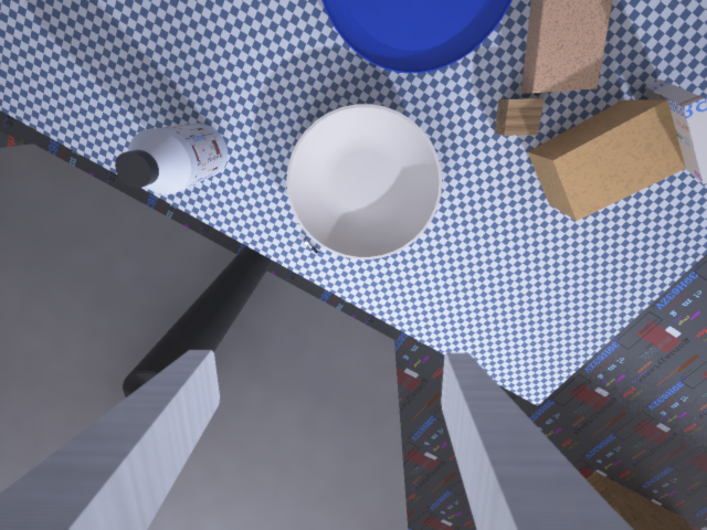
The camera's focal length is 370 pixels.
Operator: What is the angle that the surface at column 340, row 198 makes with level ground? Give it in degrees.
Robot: 1
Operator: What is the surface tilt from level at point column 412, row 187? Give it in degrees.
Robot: 34
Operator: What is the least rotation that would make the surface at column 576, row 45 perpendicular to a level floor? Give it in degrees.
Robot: 90
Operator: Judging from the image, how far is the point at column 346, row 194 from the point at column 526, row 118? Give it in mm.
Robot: 203
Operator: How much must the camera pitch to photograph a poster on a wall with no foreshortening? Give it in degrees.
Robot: 66
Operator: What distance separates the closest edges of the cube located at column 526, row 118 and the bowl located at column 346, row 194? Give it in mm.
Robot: 68
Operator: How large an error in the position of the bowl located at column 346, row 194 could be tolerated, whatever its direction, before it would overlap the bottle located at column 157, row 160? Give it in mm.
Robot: 79
